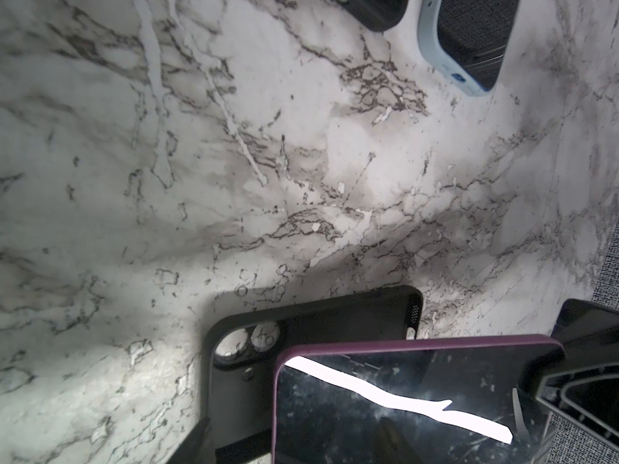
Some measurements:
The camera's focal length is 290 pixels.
wrist cam up-down from the gripper's centerline to the marble (inches; count up as positive)	0.9
the marble horizontal offset from tool tip (inches; count right as positive)	0.4
delta to the pale blue phone case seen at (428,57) (gripper frame) (inches; use signs: + is right and up and forward)	(3.1, 4.4, 5.1)
end effector to the marble axial (inches)	2.9
